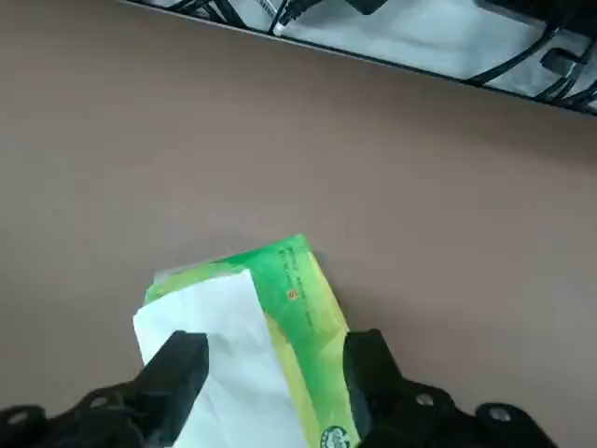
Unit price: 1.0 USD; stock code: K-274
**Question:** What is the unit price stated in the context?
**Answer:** The stated unit price is 1.0 USD.

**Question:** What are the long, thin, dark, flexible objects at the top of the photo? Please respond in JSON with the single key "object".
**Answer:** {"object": "cables"}

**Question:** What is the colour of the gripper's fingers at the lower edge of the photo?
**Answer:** Black

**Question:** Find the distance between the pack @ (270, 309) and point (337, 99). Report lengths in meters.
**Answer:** about 0.169 m

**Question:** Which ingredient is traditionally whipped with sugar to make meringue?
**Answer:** Egg whites

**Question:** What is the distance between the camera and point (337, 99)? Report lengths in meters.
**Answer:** about 0.275 m

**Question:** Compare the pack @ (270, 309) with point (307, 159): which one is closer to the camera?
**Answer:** the pack @ (270, 309)

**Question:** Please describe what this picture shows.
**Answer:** The picture shows a green and yellow packet with a white portion between two black gripper fingers, above a plain brownish surface, with dark cables on a light area at the top.

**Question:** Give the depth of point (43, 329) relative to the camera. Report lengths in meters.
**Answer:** about 0.247 m

